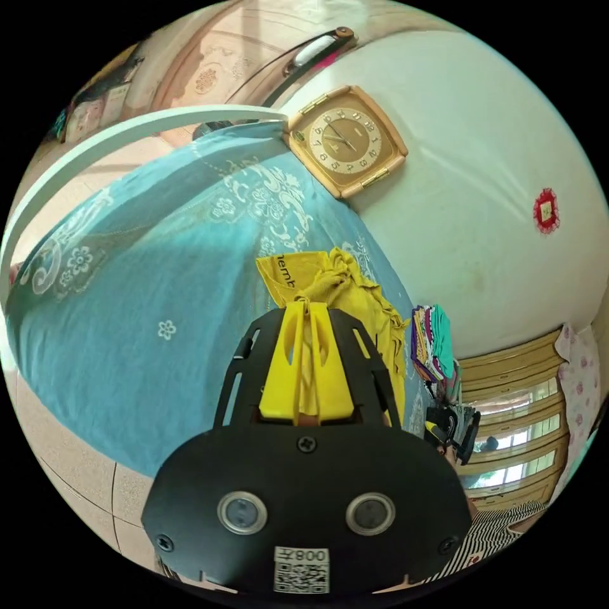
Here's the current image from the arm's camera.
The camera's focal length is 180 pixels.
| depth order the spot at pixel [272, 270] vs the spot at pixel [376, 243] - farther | spot at pixel [376, 243] |
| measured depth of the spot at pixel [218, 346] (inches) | 9.9 |
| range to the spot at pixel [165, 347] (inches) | 7.7 |
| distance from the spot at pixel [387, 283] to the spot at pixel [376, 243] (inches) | 9.7 |
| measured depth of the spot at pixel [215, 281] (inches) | 10.8 |
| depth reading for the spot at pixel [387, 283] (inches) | 35.0 |
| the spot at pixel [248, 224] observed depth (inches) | 13.9 |
